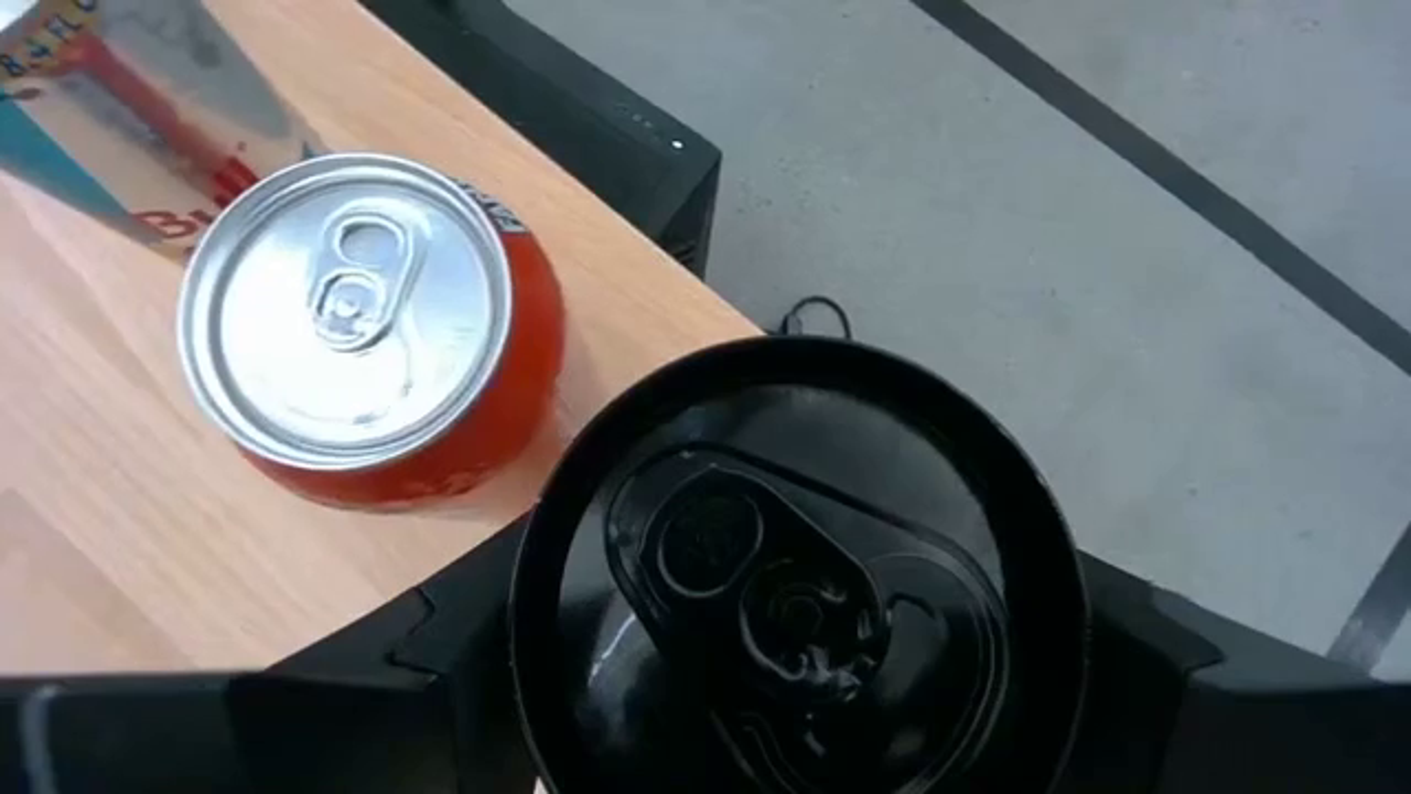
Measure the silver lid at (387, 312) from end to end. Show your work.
Actual span ≈ 5.4 cm
Endpoints: (179, 312), (508, 312)
Apparent span = 508 - 179 = 329 px
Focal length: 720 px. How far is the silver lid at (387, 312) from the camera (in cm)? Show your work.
Distance = focal length * actual span / apparent span = 720 * 5.4 / 329 = 11.8 cm
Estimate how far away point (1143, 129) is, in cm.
143.1
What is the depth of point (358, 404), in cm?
11.7
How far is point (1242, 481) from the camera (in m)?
1.30
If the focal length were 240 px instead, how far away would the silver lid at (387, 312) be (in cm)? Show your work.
Distance = focal length * actual span / apparent span = 240 * 5.4 / 329 = 3.9 cm
